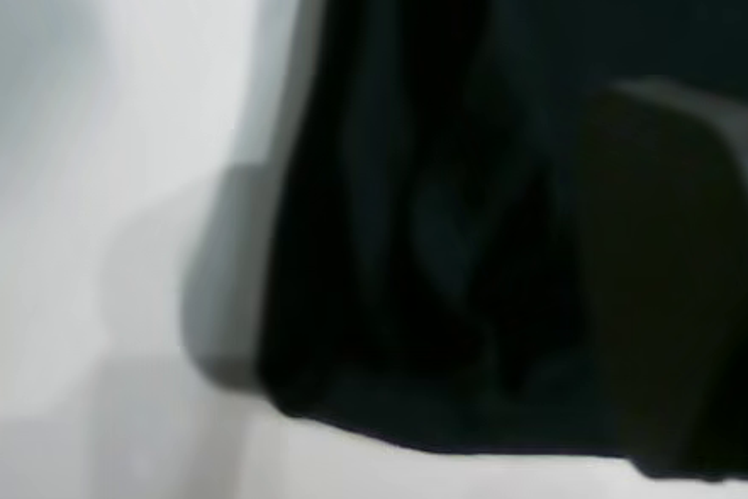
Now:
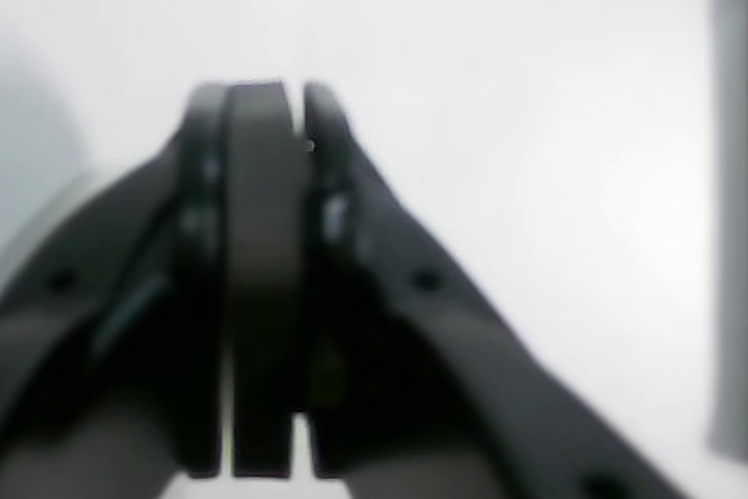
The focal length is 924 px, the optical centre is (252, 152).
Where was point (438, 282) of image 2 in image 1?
on the gripper
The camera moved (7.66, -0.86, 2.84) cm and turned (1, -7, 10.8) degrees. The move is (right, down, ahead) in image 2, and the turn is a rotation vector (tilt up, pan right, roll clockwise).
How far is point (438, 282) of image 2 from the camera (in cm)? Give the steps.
Same point in image 1: it moves with the camera, so can't triangulate
Depth ≈ 8.8 cm
